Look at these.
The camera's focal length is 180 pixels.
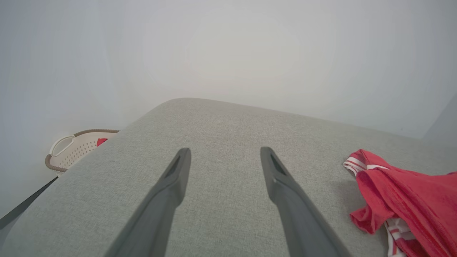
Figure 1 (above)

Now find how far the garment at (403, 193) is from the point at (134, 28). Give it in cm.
86.4

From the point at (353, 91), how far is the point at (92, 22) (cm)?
103.3

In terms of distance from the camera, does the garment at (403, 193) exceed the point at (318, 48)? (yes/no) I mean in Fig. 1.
No

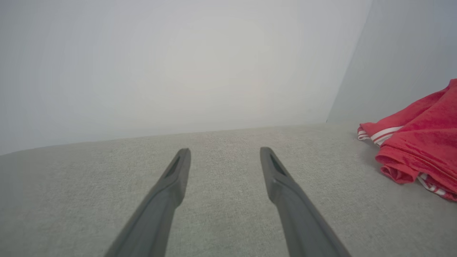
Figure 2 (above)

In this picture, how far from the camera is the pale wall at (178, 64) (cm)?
46.4

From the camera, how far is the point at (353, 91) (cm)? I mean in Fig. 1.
65.0

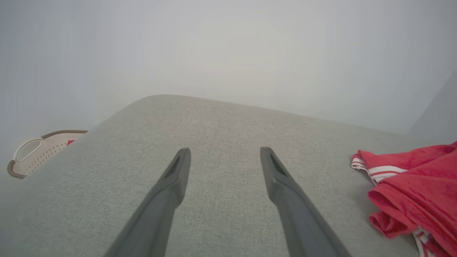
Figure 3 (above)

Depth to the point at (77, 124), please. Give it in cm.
75.9

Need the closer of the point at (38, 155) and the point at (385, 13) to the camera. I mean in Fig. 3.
point at (385, 13)

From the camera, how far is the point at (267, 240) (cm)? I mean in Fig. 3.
18.6

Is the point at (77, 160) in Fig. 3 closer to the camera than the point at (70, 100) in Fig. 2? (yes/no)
Yes

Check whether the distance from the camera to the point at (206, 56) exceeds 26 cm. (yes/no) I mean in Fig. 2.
Yes

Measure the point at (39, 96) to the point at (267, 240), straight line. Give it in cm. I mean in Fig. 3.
84.8

